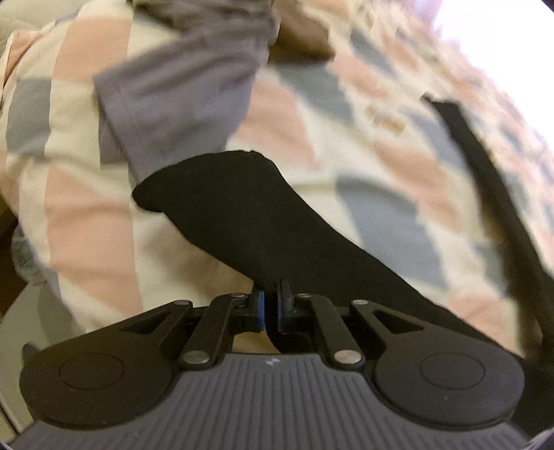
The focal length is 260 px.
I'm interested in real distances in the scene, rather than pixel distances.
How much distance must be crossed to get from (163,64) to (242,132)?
0.13 meters

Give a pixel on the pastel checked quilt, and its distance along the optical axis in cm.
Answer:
[346, 145], 35.2 cm

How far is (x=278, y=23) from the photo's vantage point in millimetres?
272

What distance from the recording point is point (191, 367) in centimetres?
5.7

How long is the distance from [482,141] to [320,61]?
0.44 meters

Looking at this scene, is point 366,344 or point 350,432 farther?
point 366,344

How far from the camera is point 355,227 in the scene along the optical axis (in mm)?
288

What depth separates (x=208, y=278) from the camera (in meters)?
0.23

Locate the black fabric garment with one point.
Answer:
(242, 215)

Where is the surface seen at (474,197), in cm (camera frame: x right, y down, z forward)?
(37.6, -5.0, 38.0)

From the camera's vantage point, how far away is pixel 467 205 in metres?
0.37

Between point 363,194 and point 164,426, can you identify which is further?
point 363,194

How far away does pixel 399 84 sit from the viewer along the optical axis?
46.5 centimetres

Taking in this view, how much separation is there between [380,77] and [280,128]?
12.63 inches

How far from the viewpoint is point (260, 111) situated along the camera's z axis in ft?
1.05

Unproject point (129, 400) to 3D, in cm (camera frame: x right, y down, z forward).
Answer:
(-3.2, 3.9, 4.1)

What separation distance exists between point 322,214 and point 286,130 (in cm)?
12.5

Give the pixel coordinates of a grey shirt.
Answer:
[180,90]

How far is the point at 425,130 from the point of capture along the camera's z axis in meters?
0.41

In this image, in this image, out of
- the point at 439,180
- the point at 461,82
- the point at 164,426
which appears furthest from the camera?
the point at 461,82
